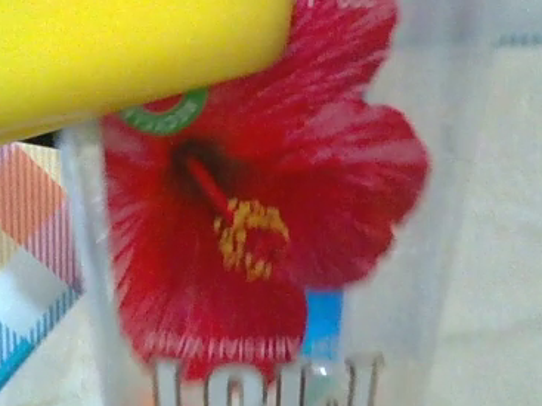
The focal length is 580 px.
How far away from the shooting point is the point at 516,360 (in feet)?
1.257

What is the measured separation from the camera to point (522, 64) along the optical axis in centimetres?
58.3

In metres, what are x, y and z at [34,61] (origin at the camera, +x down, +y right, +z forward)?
(-0.011, -0.018, 0.044)

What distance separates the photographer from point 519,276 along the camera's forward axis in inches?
16.74

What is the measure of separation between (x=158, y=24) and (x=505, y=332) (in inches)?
15.94

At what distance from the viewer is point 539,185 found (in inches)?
18.63

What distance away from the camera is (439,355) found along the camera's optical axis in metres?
0.413

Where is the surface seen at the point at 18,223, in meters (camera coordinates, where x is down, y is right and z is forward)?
(0.025, -0.311, 0.698)

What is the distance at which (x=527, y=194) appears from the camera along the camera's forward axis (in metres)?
0.471

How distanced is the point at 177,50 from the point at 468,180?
496mm

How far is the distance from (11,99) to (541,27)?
25.87 inches

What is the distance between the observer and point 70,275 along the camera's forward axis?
2.481 ft

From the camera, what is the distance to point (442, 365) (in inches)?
16.03

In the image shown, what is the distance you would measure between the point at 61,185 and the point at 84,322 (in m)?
0.183

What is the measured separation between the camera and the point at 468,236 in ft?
1.549

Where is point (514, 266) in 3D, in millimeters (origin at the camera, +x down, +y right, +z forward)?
(47, 179, 432)

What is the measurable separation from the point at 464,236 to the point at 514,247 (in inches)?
1.64
